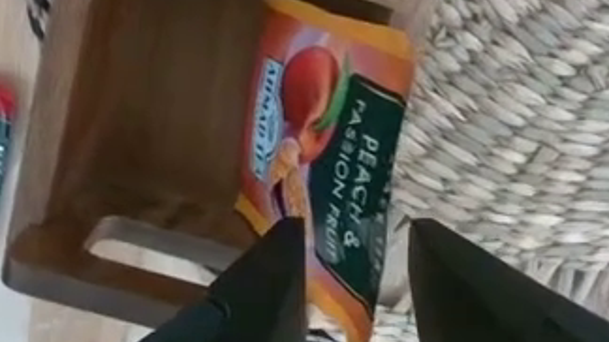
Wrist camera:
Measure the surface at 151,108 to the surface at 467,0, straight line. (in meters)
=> It's about 0.096 meters.
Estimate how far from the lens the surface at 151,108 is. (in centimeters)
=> I'd estimate 17.5 centimeters.
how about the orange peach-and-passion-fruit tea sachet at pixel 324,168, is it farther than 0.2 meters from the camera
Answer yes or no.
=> no
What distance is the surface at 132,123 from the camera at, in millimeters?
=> I'd estimate 175 millimeters.
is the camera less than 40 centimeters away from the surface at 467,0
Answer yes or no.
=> yes
